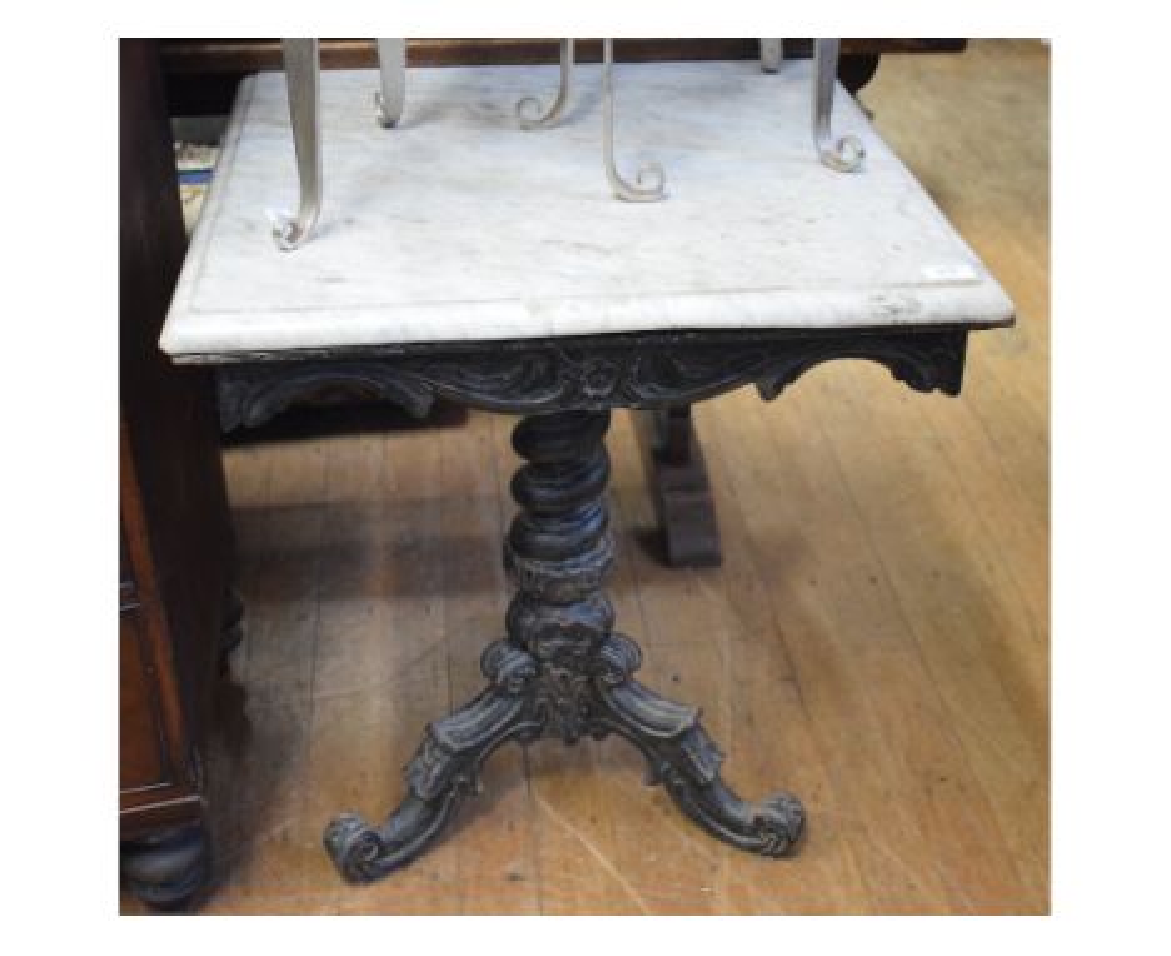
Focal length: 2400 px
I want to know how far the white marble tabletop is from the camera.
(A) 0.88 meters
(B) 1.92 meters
B
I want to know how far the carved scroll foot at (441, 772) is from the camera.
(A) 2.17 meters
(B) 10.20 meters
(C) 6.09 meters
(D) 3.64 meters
A
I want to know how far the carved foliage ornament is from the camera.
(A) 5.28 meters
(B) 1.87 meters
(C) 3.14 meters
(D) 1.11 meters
B
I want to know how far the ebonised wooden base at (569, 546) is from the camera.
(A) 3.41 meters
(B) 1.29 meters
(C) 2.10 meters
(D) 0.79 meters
C
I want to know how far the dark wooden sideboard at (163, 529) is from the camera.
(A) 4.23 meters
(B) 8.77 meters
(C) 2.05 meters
C
